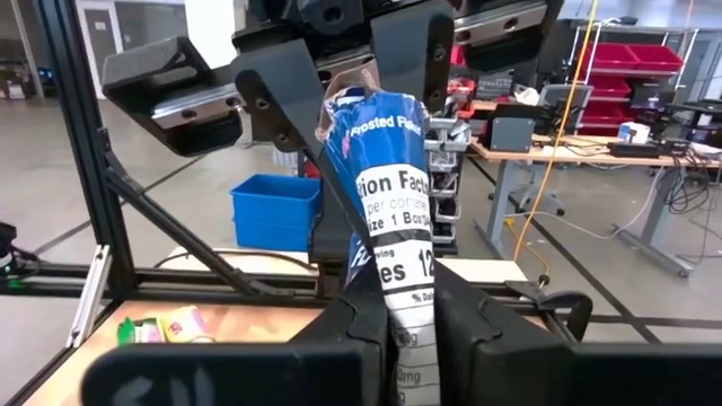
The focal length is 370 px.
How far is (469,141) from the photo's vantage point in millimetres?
2068

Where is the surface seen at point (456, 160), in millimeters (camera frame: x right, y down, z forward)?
(550, -256, 2126)

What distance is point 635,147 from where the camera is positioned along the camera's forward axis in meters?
2.11

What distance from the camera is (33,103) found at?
5223 mm

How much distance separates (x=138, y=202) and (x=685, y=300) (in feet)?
8.92

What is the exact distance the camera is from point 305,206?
2.16m

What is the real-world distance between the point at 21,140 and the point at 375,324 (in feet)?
20.55

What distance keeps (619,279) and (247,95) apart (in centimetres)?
272.0

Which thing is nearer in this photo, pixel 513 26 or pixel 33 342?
pixel 513 26

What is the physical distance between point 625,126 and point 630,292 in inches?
40.70

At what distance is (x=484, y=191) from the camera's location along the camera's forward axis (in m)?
3.65

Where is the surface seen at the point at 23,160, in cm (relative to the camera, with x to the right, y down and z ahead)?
(-371.4, -48.0, 393.8)

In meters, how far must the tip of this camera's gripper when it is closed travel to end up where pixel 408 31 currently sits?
0.09

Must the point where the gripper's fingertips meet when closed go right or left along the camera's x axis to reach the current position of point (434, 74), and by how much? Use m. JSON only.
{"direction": "right", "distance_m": 0.019}

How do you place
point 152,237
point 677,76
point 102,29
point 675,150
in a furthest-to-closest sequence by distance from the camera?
point 102,29
point 677,76
point 152,237
point 675,150

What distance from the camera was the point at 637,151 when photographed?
6.899 ft

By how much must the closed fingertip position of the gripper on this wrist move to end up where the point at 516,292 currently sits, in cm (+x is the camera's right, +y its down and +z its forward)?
(26.9, 14.2, 54.8)

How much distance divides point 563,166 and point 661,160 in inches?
98.74

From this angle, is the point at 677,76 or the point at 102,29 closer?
the point at 677,76

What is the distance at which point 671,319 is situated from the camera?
190.0 cm

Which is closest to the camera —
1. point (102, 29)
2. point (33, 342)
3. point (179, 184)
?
point (33, 342)

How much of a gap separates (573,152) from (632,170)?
3.07 m

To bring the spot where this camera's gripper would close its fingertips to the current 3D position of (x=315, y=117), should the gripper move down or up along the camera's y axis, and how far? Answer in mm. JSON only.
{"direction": "up", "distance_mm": 52}

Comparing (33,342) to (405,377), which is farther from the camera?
(33,342)

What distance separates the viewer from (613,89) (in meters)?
4.16

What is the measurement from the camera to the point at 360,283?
81mm

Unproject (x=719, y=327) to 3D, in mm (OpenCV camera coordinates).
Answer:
(1850, 639, 1871)
